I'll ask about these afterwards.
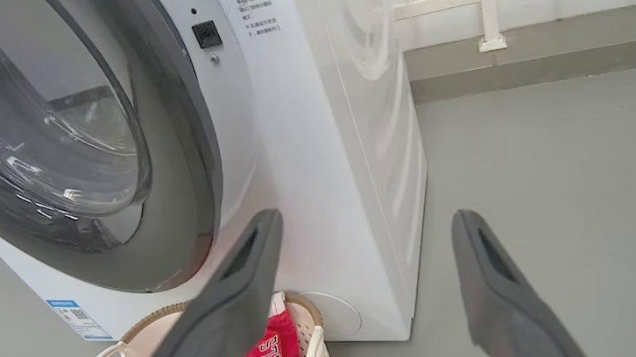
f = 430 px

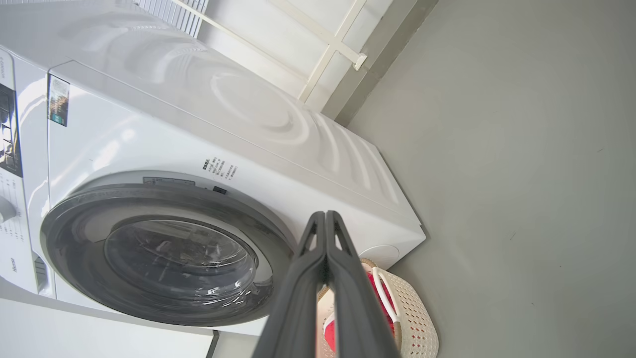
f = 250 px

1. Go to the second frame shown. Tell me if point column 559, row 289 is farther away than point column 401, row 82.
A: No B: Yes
A: No
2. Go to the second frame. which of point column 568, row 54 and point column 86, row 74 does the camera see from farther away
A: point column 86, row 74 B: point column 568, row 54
B: point column 568, row 54
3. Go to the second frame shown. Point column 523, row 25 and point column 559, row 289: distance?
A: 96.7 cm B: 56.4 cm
B: 56.4 cm
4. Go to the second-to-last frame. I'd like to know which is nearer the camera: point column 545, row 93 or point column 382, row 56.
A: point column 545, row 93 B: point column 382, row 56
B: point column 382, row 56
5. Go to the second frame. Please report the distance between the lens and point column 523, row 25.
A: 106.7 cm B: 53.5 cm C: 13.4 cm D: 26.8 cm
B: 53.5 cm
